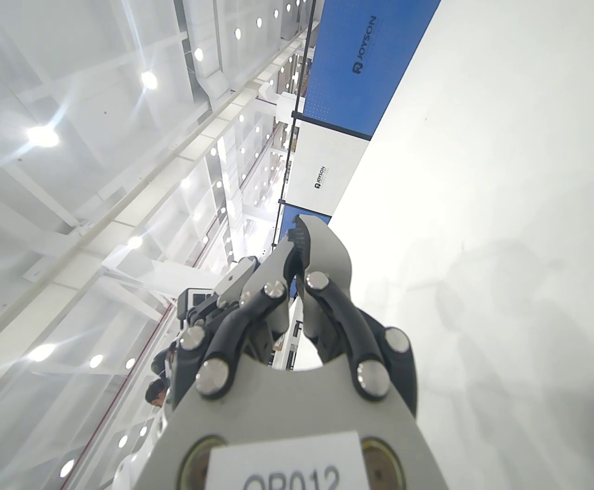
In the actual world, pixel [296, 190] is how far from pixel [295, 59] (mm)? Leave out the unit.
7341
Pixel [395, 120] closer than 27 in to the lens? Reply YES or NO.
YES
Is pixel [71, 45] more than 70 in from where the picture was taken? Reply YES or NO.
YES
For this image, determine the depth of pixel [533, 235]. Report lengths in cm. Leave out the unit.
9.4
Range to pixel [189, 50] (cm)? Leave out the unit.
472.7
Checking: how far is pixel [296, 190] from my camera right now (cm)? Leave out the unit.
304.0
